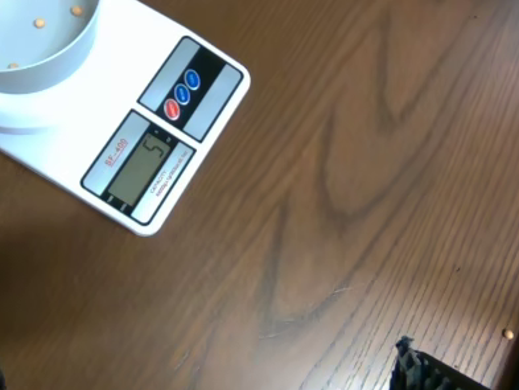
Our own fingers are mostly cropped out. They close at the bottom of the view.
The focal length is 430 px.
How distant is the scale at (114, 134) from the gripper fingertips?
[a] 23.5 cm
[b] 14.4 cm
a
